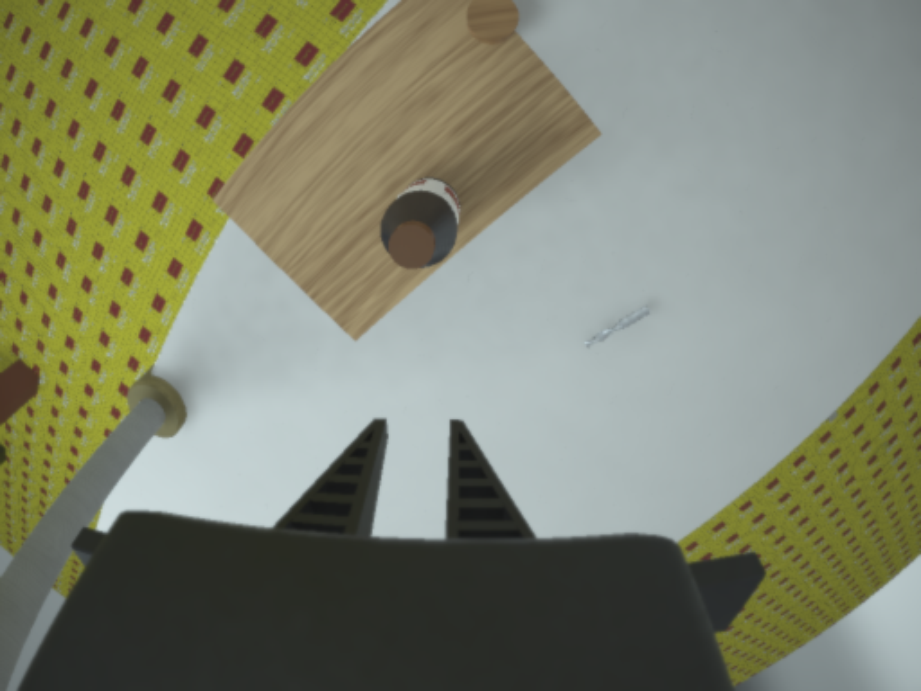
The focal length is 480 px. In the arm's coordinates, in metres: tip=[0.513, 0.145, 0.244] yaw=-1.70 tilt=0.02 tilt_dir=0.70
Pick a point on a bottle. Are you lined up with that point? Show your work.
Bottle: pixel (427, 213)
Where the gripper would land: (451, 221)
Error right in the image ≈ -0.016 m
Error up in the image ≈ 0.008 m
Image right, in the arm's axes = (cos(yaw), sin(yaw)) = (cos(-1.70), sin(-1.70)) = (-0.129, -0.992)
Image up, in the arm's axes = (-sin(yaw), cos(yaw)) = (0.992, -0.129)
Move = error right × image right + error up × image up = -0.016 × (-0.129, -0.992) + 0.008 × (0.992, -0.129) = (0.010, 0.015) m
Goal = tip + move = (0.513, 0.145) + (0.010, 0.015) = (0.523, 0.160) m
Length of the move = √(0.010² + 0.015²) = 0.018 m
Lined up (within 0.02 m)? 0.018 < 0.02, so yes
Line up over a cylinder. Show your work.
Cylinder: pixel (491, 20)
Where the gripper would land: (451, 221)
Error right in the image ≈ 0.030 m
Error up in the image ≈ 0.166 m
Image right, in the arm's axes = (cos(yaw), sin(yaw)) = (cos(-1.70), sin(-1.70)) = (-0.129, -0.992)
Image up, in the arm's axes = (-sin(yaw), cos(yaw)) = (0.992, -0.129)
Move = error right × image right + error up × image up = 0.030 × (-0.129, -0.992) + 0.166 × (0.992, -0.129) = (0.161, -0.051) m
Goal = tip + move = (0.513, 0.145) + (0.161, -0.051) = (0.674, 0.094) m
Length of the move = √(0.161² + (-0.051)²) = 0.169 m
Lined up already (within 0.02 m)? 0.169 ≥ 0.02, so no
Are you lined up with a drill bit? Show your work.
Drill bit: pixel (619, 324)
Where the gripper would land: (451, 221)
Error right in the image ≈ 0.175 m
Error up in the image ≈ -0.127 m
Image right, in the arm's axes = (cos(yaw), sin(yaw)) = (cos(-1.70), sin(-1.70)) = (-0.129, -0.992)
Image up, in the arm's axes = (-sin(yaw), cos(yaw)) = (0.992, -0.129)
Move = error right × image right + error up × image up = 0.175 × (-0.129, -0.992) + (-0.127) × (0.992, -0.129) = (-0.149, -0.157) m
Goal = tip + move = (0.513, 0.145) + (-0.149, -0.157) = (0.364, -0.012) m
Length of the move = √((-0.149)² + (-0.157)²) = 0.216 m
Lined up (within 0.02 m)? 0.216 ≥ 0.02, so no
